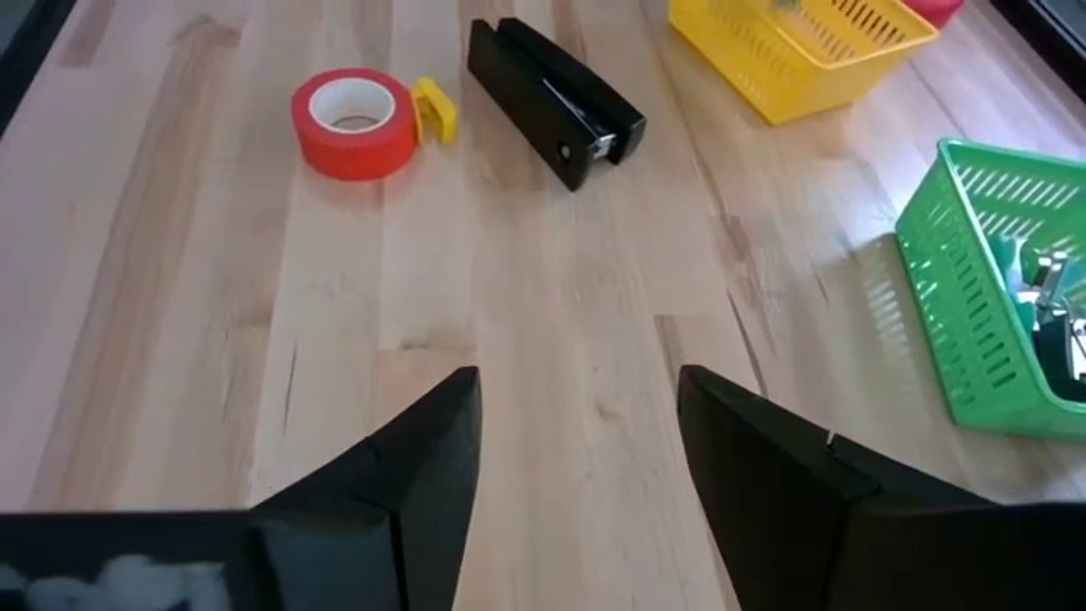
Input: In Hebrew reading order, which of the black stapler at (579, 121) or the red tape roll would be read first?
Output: The black stapler.
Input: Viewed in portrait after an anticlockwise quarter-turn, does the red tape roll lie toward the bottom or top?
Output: Bottom.
